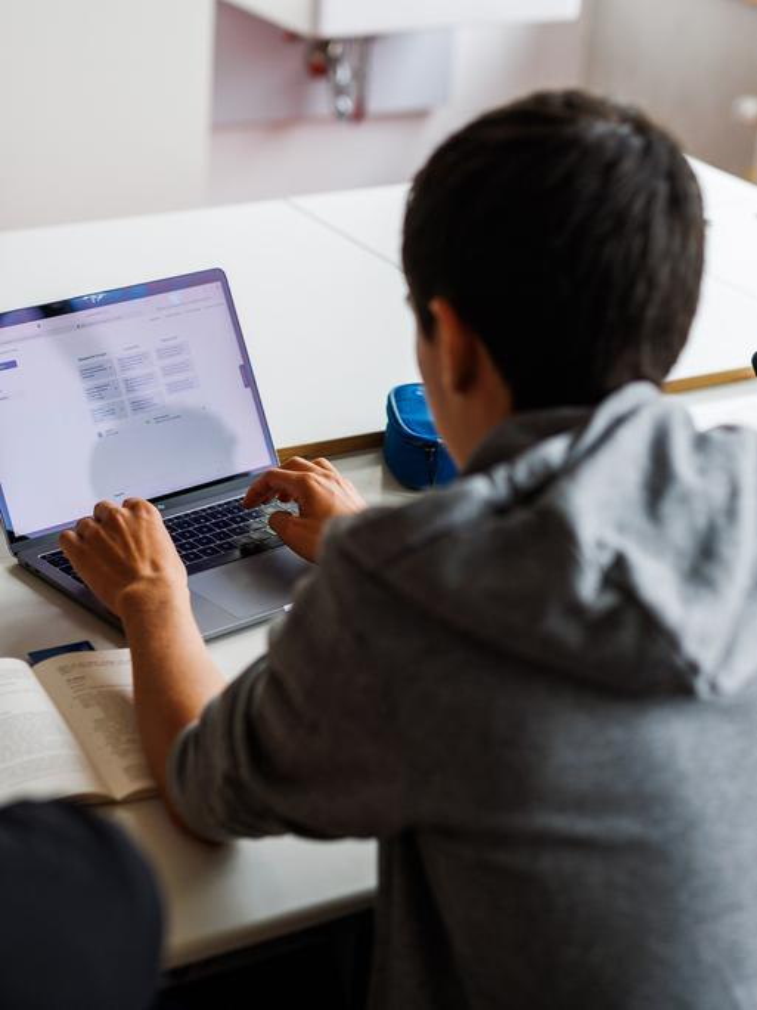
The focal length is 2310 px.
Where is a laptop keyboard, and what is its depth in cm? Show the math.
Pixel: (208, 536)
Endpoints: (43, 560), (294, 510)
Size in the image = sqrt((294 - 43)**2 + (560 - 510)**2) = 256 px
True size ~ 25.2 cm
Depth = focal length * true size / size in the image = 2310 * 25.2 / 256 = 227.4 cm
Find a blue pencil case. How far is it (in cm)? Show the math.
Pixel: (415, 440)
Endpoints: (399, 386), (428, 486)
Size in the image = sqrt((428 - 399)**2 + (486 - 386)**2) = 104 px
True size ~ 11.0 cm
Depth = focal length * true size / size in the image = 2310 * 11.0 / 104 = 244.3 cm
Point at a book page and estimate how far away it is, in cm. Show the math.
Pixel: (101, 715)
Endpoints: (71, 653), (139, 795)
Size in the image = sqrt((139 - 71)**2 + (795 - 653)**2) = 157 px
True size ~ 13.8 cm
Depth = focal length * true size / size in the image = 2310 * 13.8 / 157 = 203.0 cm
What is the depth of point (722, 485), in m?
1.713
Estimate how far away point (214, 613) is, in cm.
216.6
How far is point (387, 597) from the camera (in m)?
1.672
